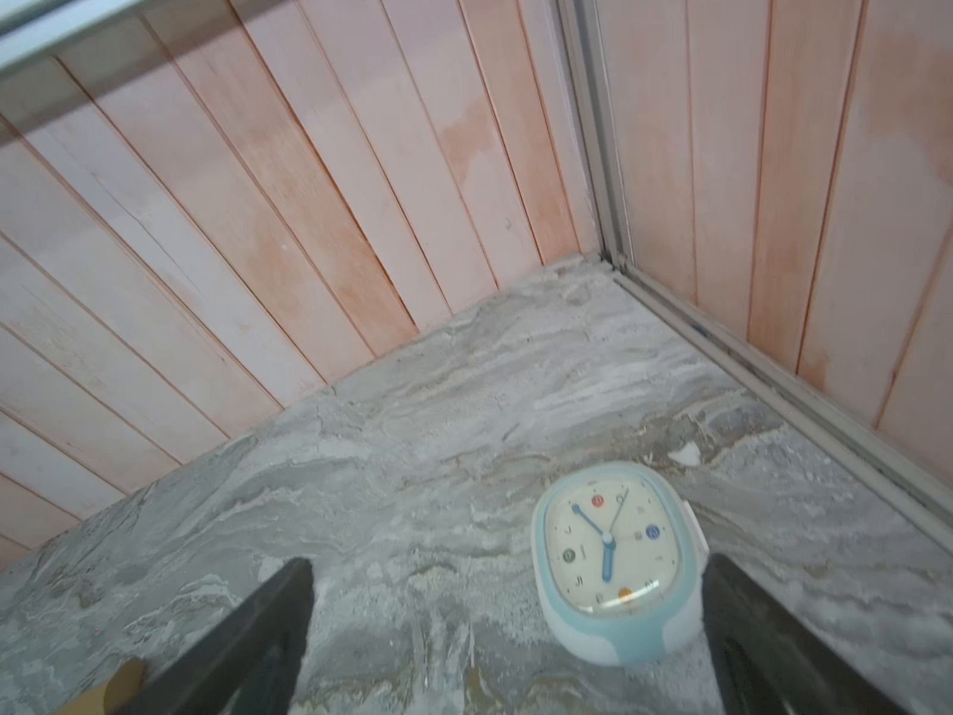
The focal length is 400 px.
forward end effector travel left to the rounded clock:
0.085 meters
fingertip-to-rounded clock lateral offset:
0.064 meters right
